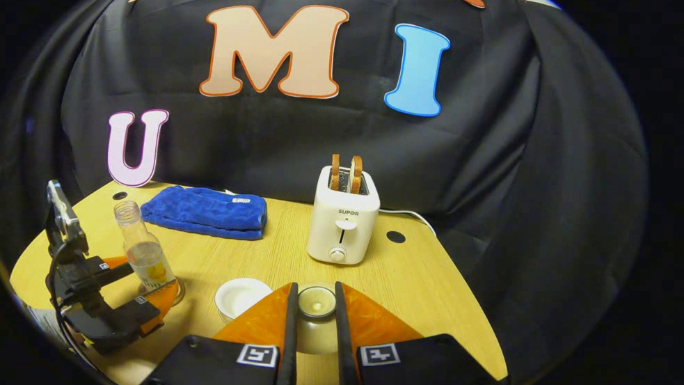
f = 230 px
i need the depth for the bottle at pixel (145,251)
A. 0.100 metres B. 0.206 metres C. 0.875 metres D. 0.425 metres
B
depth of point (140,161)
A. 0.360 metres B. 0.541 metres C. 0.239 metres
B
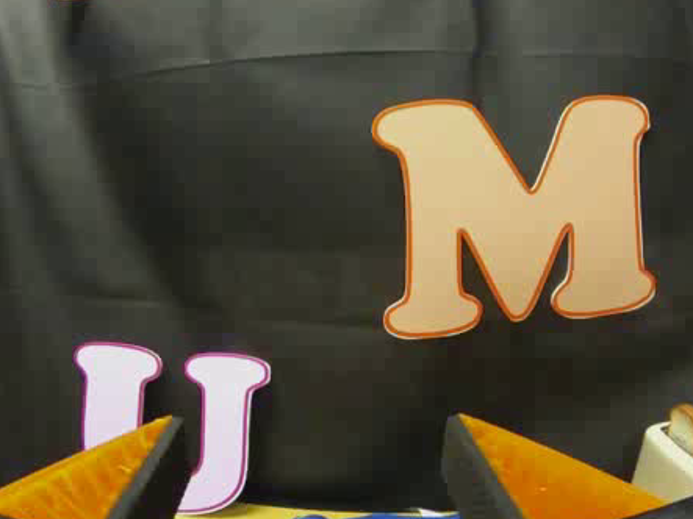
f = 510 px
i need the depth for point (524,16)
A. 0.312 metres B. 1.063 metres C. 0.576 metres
C
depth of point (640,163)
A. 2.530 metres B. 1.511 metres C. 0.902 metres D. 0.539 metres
D
